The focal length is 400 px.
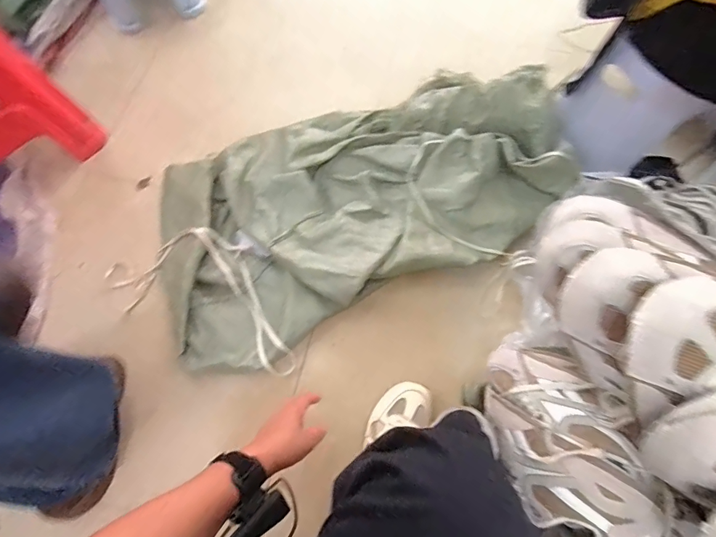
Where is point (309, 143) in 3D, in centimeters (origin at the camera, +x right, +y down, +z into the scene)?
(-9.9, -25.4, 82.0)

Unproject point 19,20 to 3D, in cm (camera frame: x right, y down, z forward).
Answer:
(-78.5, -57.6, 93.2)

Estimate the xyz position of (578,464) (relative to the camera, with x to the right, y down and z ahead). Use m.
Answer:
(0.221, 0.195, 0.402)

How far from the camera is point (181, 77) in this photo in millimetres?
984

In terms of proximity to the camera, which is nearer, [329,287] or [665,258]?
[665,258]

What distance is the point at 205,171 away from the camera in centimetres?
83.4

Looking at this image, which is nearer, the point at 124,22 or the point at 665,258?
the point at 665,258

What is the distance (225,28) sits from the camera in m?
1.000

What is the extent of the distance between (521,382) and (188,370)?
0.550m

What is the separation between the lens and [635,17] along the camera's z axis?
63.5cm

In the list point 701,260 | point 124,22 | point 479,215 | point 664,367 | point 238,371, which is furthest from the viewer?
point 124,22

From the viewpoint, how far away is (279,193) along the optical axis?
77.5cm

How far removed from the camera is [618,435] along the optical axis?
0.418 m

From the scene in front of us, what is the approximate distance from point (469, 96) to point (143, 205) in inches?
28.60

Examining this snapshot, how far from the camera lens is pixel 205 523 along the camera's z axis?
0.354 meters

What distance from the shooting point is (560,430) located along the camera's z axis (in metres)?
0.450

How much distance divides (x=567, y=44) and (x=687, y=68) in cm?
56.0

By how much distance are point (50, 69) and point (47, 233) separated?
1.504 feet

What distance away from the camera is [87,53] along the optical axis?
1014mm

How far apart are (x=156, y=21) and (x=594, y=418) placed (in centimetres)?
127.6

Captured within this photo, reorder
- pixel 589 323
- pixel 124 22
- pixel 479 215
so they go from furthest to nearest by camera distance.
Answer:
pixel 124 22 > pixel 479 215 > pixel 589 323

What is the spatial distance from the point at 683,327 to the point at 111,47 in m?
1.303

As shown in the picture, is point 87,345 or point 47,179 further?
point 47,179
